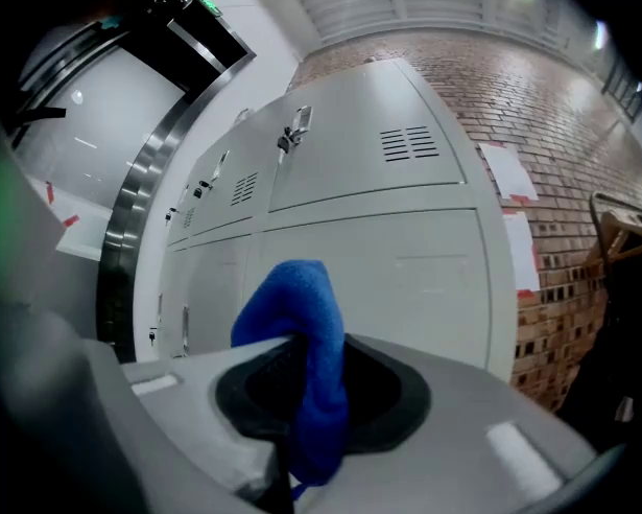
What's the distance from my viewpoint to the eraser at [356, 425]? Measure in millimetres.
can't see any eraser

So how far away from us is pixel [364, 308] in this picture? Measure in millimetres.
145

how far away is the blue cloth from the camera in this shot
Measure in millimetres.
84

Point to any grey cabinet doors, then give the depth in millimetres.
[386, 262], 145 mm

